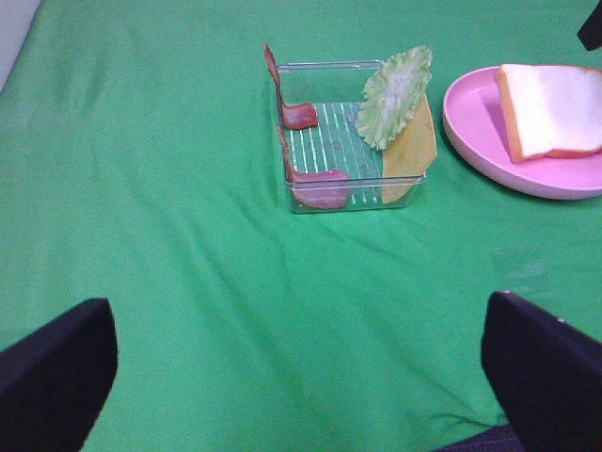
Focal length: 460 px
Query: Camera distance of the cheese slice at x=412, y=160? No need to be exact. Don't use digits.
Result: Eighteen inches
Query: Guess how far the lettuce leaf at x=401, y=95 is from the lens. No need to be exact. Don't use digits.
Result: Nineteen inches
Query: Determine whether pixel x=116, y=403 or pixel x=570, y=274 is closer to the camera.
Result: Pixel x=116, y=403
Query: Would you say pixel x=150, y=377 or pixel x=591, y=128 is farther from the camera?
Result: Pixel x=591, y=128
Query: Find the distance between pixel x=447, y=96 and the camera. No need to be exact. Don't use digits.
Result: Twenty-one inches
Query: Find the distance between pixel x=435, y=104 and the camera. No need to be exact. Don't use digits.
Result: Twenty-three inches
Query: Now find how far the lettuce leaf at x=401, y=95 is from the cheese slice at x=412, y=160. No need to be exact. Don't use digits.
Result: Three inches
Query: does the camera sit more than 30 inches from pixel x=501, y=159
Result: Nope
